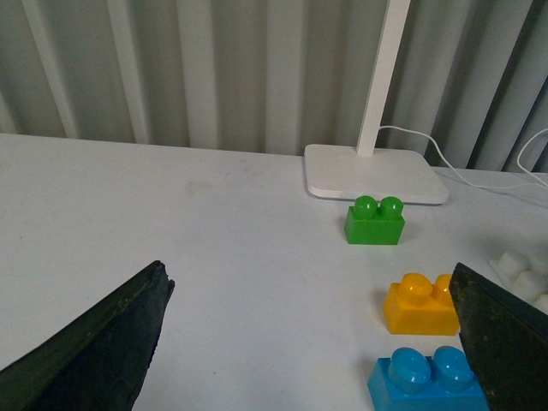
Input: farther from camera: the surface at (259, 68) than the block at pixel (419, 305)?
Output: Yes.
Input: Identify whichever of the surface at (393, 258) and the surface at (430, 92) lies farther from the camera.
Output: The surface at (430, 92).
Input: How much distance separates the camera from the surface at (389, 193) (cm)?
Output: Roughly 50.1 cm.
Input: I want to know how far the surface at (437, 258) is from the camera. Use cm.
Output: Roughly 41.5 cm.
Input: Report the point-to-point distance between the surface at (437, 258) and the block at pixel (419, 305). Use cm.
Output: Roughly 13.8 cm.
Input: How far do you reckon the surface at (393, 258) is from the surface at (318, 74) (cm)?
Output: Roughly 37.1 cm.
